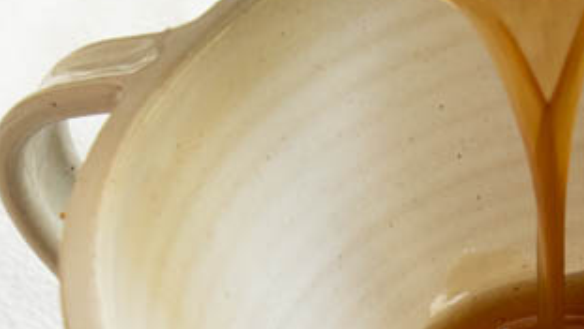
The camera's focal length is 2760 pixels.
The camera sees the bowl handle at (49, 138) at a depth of 62.5 cm.
